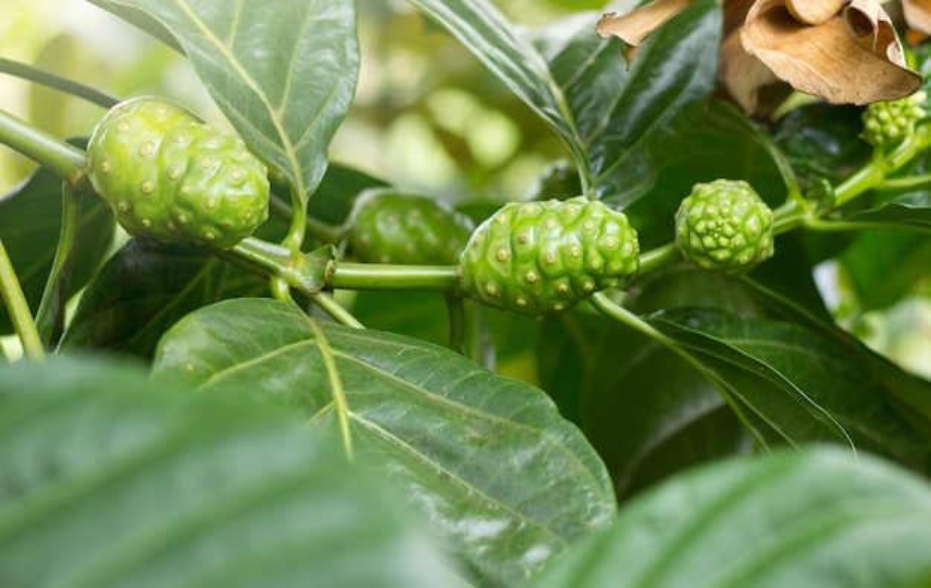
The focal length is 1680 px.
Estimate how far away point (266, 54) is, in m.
0.611
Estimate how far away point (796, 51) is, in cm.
63.3
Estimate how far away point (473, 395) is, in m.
0.538
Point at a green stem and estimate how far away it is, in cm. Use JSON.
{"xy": [60, 270], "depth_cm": 57.7}
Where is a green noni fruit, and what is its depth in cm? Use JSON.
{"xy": [176, 174], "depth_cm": 54.3}
